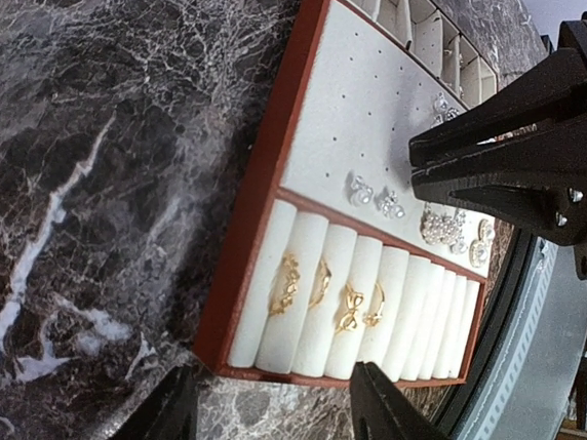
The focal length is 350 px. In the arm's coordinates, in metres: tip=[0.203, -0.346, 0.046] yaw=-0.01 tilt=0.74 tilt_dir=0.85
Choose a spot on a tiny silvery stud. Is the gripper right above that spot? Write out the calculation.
Tiny silvery stud: pixel (360, 191)
Spot straight below the gripper: (256, 370)
Gap right in the image ~ 0.043 m
Gap up in the image ~ 0.059 m
Image right, in the arm's axes = (cos(yaw), sin(yaw)) = (cos(-0.01), sin(-0.01)) = (1.000, -0.010)
Image up, in the arm's axes = (-sin(yaw), cos(yaw)) = (0.010, 1.000)
Move = gap right * image right + gap up * image up = 0.043 * (1.000, -0.010) + 0.059 * (0.010, 1.000) = (0.044, 0.059) m
Goal = tip + move = (0.203, -0.346) + (0.044, 0.059) = (0.247, -0.287) m
Length of the move = sqrt(0.044**2 + 0.059**2) = 0.074 m
Lined up (within 0.02 m)? 0.074 >= 0.02, so no
